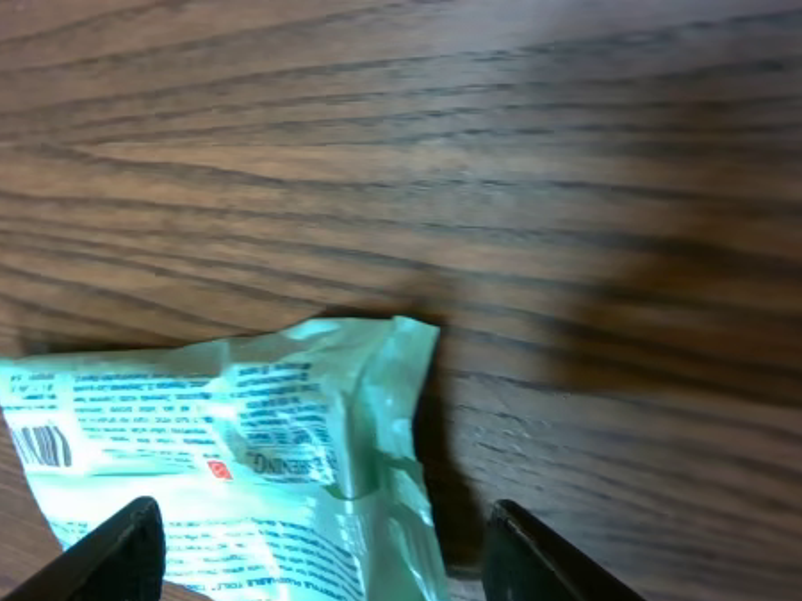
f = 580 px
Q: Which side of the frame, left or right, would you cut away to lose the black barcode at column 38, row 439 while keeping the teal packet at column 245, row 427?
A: Left
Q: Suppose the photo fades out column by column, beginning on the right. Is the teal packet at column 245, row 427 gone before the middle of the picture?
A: No
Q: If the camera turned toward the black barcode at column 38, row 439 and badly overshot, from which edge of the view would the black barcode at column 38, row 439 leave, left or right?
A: Right
